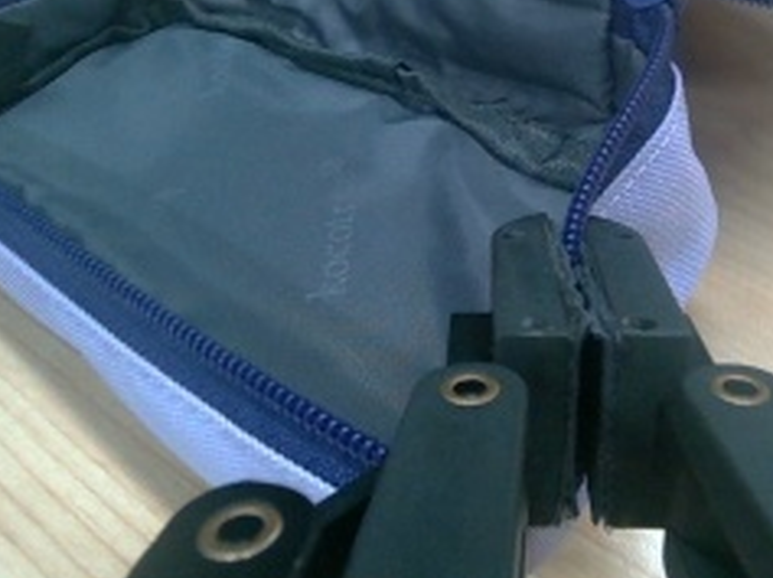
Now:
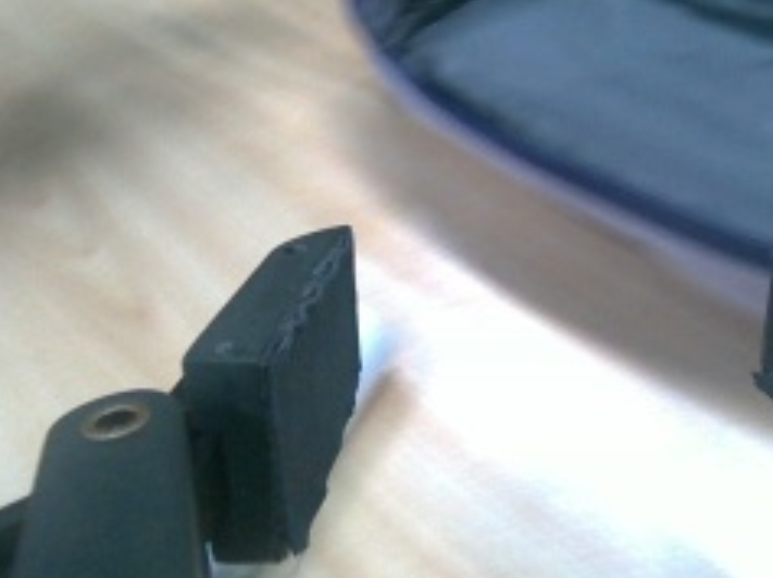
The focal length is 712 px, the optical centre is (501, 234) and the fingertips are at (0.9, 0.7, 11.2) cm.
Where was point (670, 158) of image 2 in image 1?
[221, 258]
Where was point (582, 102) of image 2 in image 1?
[147, 190]
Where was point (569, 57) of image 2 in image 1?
[150, 131]
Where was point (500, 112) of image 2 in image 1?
[48, 220]
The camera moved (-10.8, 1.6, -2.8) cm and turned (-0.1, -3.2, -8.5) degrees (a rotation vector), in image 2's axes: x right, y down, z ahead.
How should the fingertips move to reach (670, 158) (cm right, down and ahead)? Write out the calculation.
Same point in image 1: (221, 258)
Lens distortion: small
With the camera's turn undone = (221, 258) rotated by (0.1, 3.2, 8.5) degrees = (265, 218)
Shift in x = 265 - 670 = -405 px
Pixels from centre = 265 - 501 = -236 px
Depth = (focal length * move right - pixels from centre * move ahead) / shift = (712 * (-10.8) - (-236) * (-2.8)) / (-405) = (-7689.6 - 660.8) / (-405) = -8350.4 / (-405) = 20.6 cm
Right of the camera = (x - centre x) * depth / focal length = (670 - 501) * 20.6 / 712 = 4.9 cm
Down from the camera = (y - centre y) * depth / focal length = (158 - 234) * 20.6 / 712 = -2.2 cm
Offset = (right, down, depth) - fingertips = (4.9, -2.2, 20.6) - (0.9, 0.7, 11.2) = (4.0, -2.9, 9.4) cm
Between the fingers? no
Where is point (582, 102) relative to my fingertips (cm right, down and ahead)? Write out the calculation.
Same point in image 1: (147, 190)
Lens distortion: small
With the camera's turn undone = (147, 190) rotated by (0.1, 3.2, 8.5) degrees = (205, 142)
Shift in x = 205 - 582 = -377 px
Pixels from centre = 205 - 501 = -296 px
Depth = (focal length * move right - pixels from centre * move ahead) / shift = (712 * (-10.8) - (-296) * (-2.8)) / (-377) = (-7689.6 - 828.8) / (-377) = -8518.4 / (-377) = 22.6 cm
Right of the camera = (x - centre x) * depth / focal length = (582 - 501) * 22.6 / 712 = 2.6 cm
Down from the camera = (y - centre y) * depth / focal length = (102 - 234) * 22.6 / 712 = -4.2 cm
Offset = (right, down, depth) - fingertips = (2.6, -4.2, 22.6) - (0.9, 0.7, 11.2) = (1.7, -4.9, 11.4) cm
Between the fingers? no
